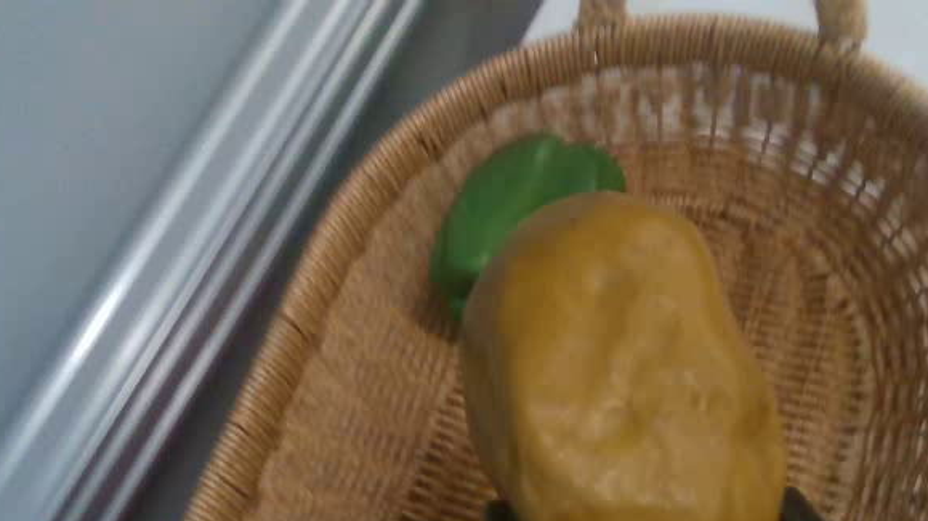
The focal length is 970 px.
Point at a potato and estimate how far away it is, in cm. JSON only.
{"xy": [621, 411], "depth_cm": 15.8}
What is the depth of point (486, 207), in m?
0.373
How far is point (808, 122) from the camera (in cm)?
38.1
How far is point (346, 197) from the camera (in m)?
0.387
